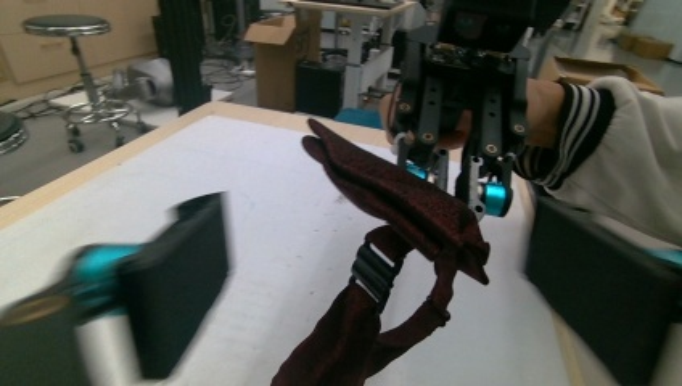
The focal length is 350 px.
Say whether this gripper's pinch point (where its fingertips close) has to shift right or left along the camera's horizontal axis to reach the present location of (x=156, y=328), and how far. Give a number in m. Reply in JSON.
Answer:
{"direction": "left", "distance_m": 0.044}

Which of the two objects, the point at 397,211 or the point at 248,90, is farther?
the point at 248,90

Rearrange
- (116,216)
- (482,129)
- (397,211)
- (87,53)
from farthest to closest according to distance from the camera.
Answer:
1. (87,53)
2. (116,216)
3. (482,129)
4. (397,211)

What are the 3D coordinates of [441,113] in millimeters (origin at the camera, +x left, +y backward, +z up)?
(-63, -219, 50)

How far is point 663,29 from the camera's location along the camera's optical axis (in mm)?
3732

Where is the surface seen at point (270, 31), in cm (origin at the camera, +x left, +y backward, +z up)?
(40.9, -203.0, 94.4)

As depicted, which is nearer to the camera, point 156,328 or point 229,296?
point 156,328

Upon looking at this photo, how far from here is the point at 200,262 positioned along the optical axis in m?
0.08

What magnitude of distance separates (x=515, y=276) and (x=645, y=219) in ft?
0.36

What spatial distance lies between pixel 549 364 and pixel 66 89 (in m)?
3.01

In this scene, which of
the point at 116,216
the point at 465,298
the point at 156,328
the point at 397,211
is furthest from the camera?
the point at 116,216

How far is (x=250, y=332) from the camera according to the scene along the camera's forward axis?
0.26 m

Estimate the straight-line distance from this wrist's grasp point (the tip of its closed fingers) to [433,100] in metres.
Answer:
0.10

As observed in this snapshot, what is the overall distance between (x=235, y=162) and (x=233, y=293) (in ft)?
0.74

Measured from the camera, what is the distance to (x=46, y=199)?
0.40 m

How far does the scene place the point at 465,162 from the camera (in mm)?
185

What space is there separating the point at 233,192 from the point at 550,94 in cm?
33.0

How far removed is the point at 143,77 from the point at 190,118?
1717 millimetres

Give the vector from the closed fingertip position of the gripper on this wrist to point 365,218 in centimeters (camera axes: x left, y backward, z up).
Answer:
(-1.8, -27.6, -2.0)

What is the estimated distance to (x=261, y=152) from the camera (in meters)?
0.50

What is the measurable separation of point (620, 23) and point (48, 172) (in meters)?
5.74

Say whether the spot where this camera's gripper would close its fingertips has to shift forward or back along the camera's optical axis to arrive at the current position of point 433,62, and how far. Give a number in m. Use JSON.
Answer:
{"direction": "forward", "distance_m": 0.082}

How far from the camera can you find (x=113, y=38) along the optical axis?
8.490 feet

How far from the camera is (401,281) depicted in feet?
1.04

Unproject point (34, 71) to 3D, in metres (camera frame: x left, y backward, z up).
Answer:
(1.918, -2.169, 0.761)

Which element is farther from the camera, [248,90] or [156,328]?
[248,90]

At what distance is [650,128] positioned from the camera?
0.864 ft
